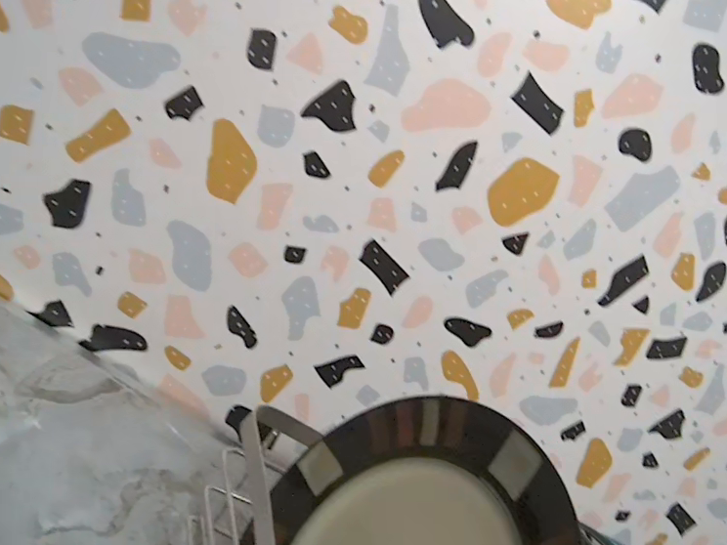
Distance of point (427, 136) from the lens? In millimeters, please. about 554 mm
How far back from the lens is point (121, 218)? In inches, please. about 21.1 in
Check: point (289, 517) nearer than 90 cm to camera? yes
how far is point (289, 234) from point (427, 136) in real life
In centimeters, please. about 14.0 cm
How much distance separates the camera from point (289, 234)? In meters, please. about 0.567 m
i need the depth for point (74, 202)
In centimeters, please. about 52.4 cm
